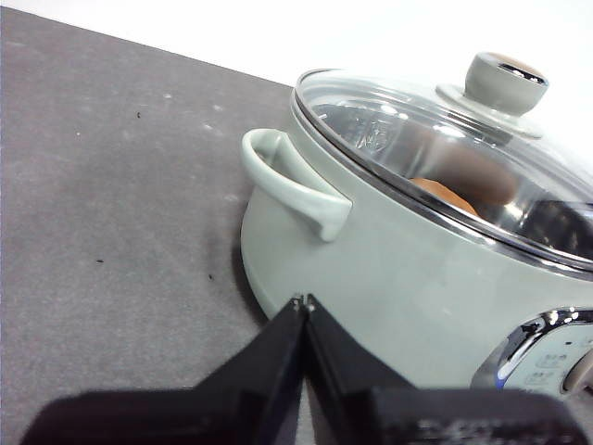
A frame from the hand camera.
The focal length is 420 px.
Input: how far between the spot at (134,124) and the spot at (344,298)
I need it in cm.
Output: 32.9 cm.
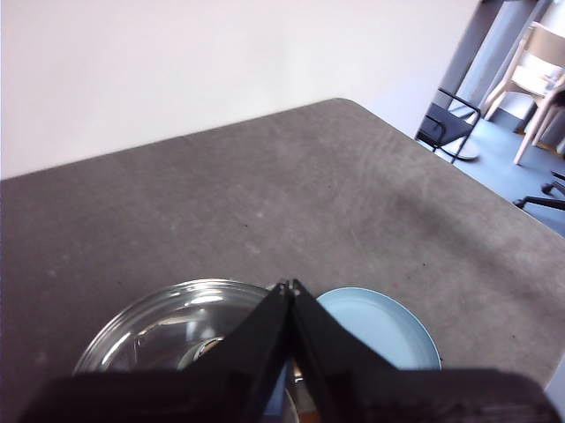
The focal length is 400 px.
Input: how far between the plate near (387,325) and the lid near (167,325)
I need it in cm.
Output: 34.2 cm.
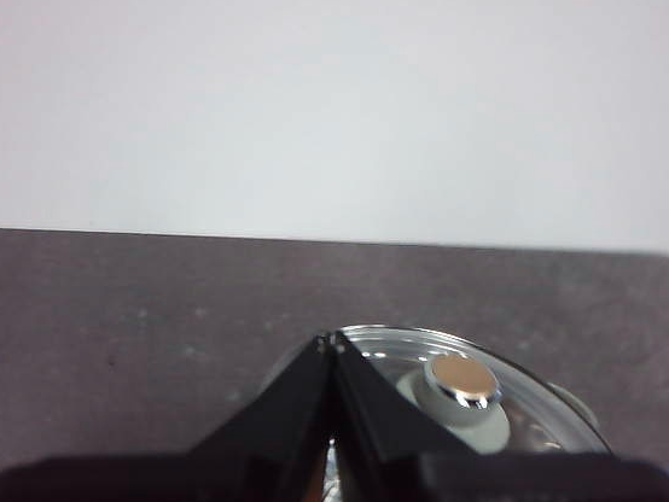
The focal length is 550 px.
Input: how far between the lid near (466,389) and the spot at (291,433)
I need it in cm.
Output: 24.7 cm.
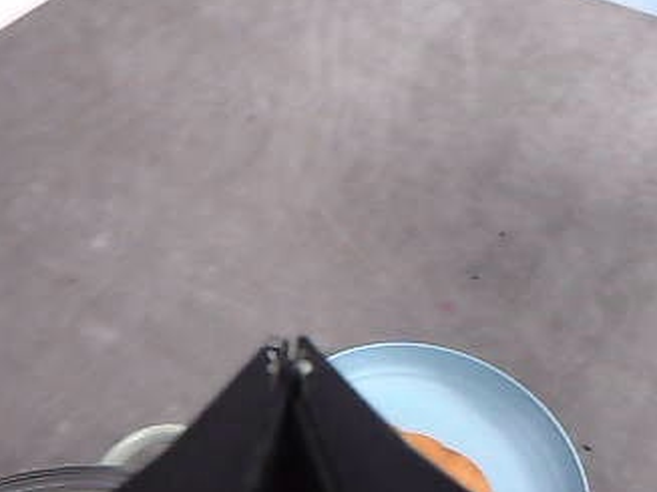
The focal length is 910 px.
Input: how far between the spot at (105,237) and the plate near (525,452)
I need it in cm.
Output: 34.2 cm.
